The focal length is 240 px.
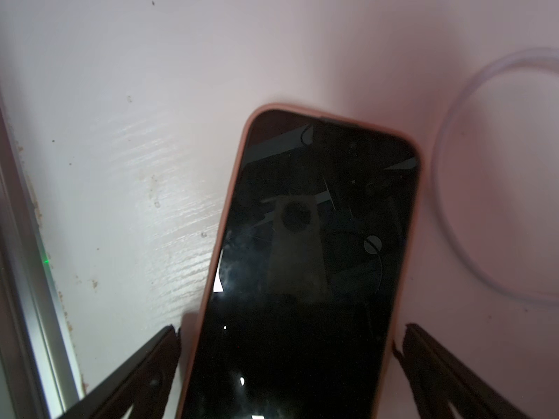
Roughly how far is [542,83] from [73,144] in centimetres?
21.0

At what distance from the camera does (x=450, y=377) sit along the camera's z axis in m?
0.068

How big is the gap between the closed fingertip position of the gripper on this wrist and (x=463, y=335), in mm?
74

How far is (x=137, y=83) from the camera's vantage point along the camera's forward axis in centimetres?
10.7

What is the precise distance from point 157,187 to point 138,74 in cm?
4.9

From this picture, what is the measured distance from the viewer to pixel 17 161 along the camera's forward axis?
0.109m

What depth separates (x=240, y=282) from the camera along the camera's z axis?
0.302 ft

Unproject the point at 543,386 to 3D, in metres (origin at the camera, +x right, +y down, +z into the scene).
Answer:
(0.110, 0.068, 0.095)

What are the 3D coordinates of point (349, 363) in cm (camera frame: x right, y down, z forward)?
(2.7, 5.5, 9.0)

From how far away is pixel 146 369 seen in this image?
0.077m

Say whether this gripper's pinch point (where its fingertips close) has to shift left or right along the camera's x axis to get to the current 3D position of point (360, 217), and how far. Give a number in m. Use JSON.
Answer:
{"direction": "right", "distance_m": 0.028}

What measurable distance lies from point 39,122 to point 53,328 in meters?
0.086

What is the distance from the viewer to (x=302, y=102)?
10.3 centimetres

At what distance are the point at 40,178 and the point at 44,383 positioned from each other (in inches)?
3.26

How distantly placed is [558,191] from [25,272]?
9.23 inches

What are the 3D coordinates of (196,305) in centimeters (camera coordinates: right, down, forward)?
(-3.5, 3.8, 10.3)

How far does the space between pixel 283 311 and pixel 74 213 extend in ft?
0.327

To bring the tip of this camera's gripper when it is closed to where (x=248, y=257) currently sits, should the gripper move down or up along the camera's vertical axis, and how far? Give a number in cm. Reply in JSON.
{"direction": "up", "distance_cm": 3.2}

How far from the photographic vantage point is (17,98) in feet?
0.361

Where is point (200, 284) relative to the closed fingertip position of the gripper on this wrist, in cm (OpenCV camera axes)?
(-3.8, -1.9, 0.7)

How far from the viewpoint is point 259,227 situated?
92 mm

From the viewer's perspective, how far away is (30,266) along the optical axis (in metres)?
0.107
